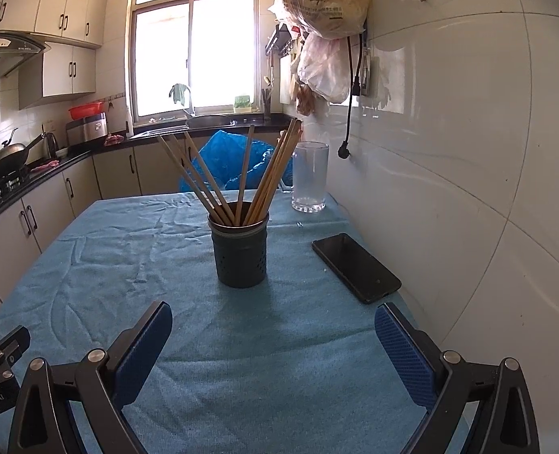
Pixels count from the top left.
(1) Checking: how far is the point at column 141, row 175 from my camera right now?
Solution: 57.8 in
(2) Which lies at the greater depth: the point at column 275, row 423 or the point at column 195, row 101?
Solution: The point at column 195, row 101
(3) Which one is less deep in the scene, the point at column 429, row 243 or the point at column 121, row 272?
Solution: The point at column 121, row 272
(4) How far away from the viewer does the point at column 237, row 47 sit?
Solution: 65.5 in
